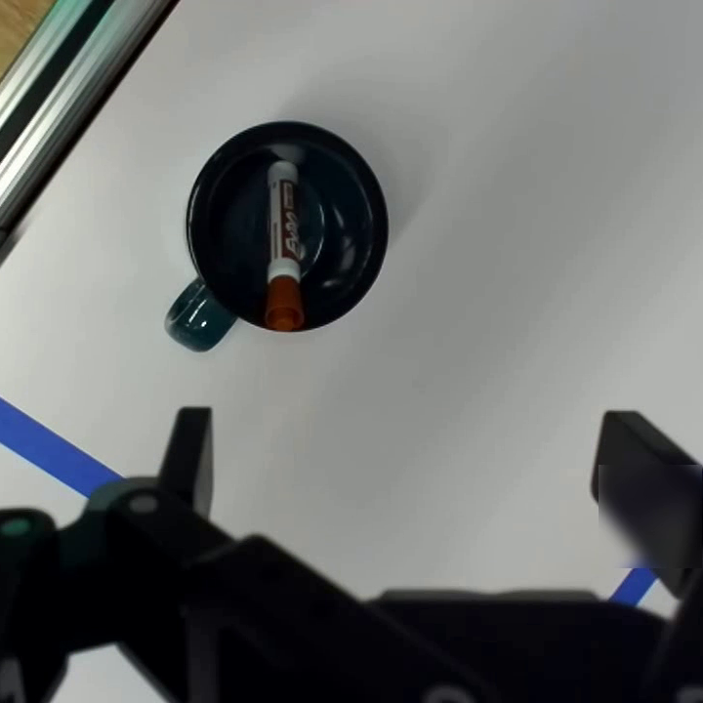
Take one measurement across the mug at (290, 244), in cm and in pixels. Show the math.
Physical span ≈ 10.2 cm
Endpoints: (186, 224), (382, 263)
Span in pixels = sqrt((382 - 186)^2 + (263 - 224)^2) = 200 px
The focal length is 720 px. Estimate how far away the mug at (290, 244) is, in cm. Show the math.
Distance = focal length * physical span / span in pixels = 720 * 10.2 / 200 = 36.7 cm
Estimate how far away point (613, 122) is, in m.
0.476
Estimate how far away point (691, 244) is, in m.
0.502
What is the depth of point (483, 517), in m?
0.509
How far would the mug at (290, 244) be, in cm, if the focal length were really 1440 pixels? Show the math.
Distance = focal length * physical span / span in pixels = 1440 * 10.2 / 200 = 73.4 cm
